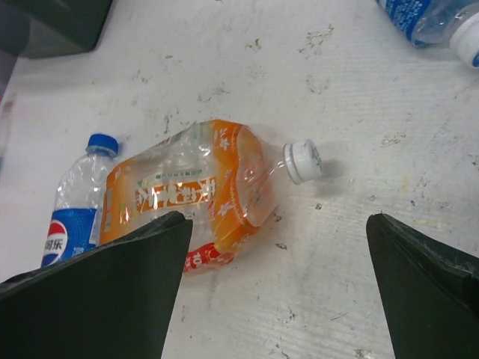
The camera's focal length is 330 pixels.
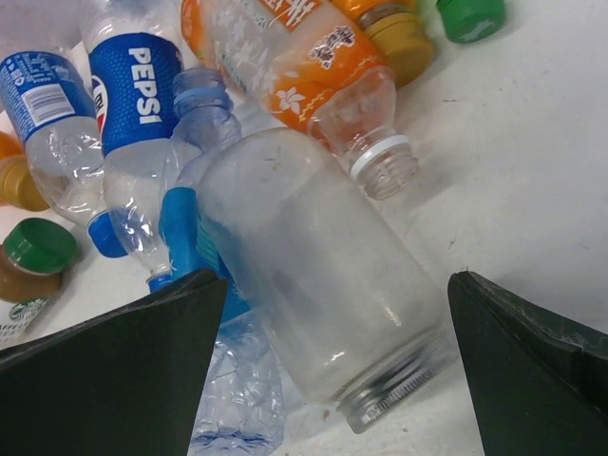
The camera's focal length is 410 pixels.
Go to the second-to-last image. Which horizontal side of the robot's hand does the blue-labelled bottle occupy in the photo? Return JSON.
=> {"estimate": "right"}
